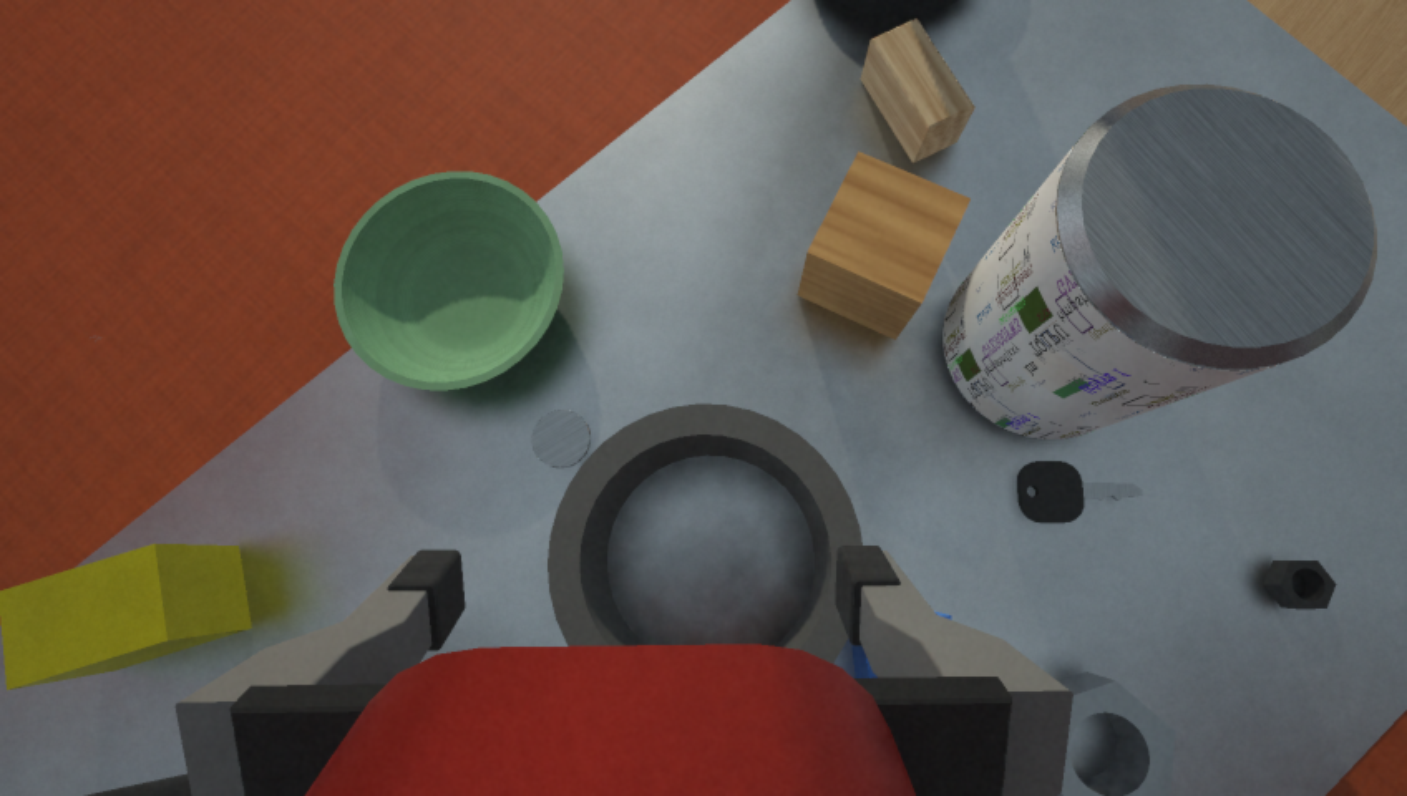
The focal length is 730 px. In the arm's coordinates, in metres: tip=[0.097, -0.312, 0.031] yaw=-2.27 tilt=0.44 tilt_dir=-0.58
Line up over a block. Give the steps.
Block: at (880, 246)
Where the gripper would land: (684, 570)
Offset right in the picture ≈ 0.070 m
Offset up in the picture ≈ 0.107 m
Picture right, in the arm's axes = (cos(yaw), sin(yaw)) = (cos(-2.27), sin(-2.27)) = (-0.644, -0.765)
Picture up, in the arm's axes = (-sin(yaw), cos(yaw)) = (0.765, -0.644)
Move = offset right × picture right + offset up × picture up = 0.070 × (-0.644, -0.765) + 0.107 × (0.765, -0.644) = (0.037, -0.122) m
Goal = tip + move = (0.097, -0.312) + (0.037, -0.122) = (0.134, -0.434) m
Distance to move = √(0.037² + (-0.122)²) = 0.127 m
Lined up before moving (within 0.02 m)? 0.127 ≥ 0.02, so no
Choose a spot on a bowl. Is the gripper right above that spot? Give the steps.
Bowl: at (448, 281)
Where the gripper would land: (684, 570)
Offset right in the picture ≈ -0.093 m
Offset up in the picture ≈ 0.112 m
Picture right, in the arm's axes = (cos(yaw), sin(yaw)) = (cos(-2.27), sin(-2.27)) = (-0.644, -0.765)
Picture up, in the arm's axes = (-sin(yaw), cos(yaw)) = (0.765, -0.644)
Move = offset right × picture right + offset up × picture up = -0.093 × (-0.644, -0.765) + 0.112 × (0.765, -0.644) = (0.146, -0.001) m
Goal = tip + move = (0.097, -0.312) + (0.146, -0.001) = (0.243, -0.313) m
Distance to move = √(0.146² + (-0.001)²) = 0.146 m
Lined up (within 0.02 m)? 0.146 ≥ 0.02, so no
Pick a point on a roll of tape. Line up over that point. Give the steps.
Roll of tape: at (659, 450)
Where the gripper would land: (684, 570)
Offset right in the picture ≈ -0.005 m
Offset up in the picture ≈ 0.039 m
Picture right, in the arm's axes = (cos(yaw), sin(yaw)) = (cos(-2.27), sin(-2.27)) = (-0.644, -0.765)
Picture up, in the arm's axes = (-sin(yaw), cos(yaw)) = (0.765, -0.644)
Move = offset right × picture right + offset up × picture up = -0.005 × (-0.644, -0.765) + 0.039 × (0.765, -0.644) = (0.033, -0.021) m
Goal = tip + move = (0.097, -0.312) + (0.033, -0.021) = (0.130, -0.333) m
Distance to move = √(0.033² + (-0.021)²) = 0.039 m
Lined up before moving (within 0.02 m)? 0.039 ≥ 0.02, so no
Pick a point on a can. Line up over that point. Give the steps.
Can: at (1163, 264)
Where the gripper would land: (684, 570)
Offset right in the picture ≈ 0.119 m
Offset up in the picture ≈ 0.070 m
Picture right, in the arm's axes = (cos(yaw), sin(yaw)) = (cos(-2.27), sin(-2.27)) = (-0.644, -0.765)
Picture up, in the arm's axes = (-sin(yaw), cos(yaw)) = (0.765, -0.644)
Move = offset right × picture right + offset up × picture up = 0.119 × (-0.644, -0.765) + 0.070 × (0.765, -0.644) = (-0.023, -0.136) m
Goal = tip + move = (0.097, -0.312) + (-0.023, -0.136) = (0.074, -0.448) m
Distance to move = √((-0.023)² + (-0.136)²) = 0.138 m
Lined up before moving (within 0.02 m)? 0.138 ≥ 0.02, so no
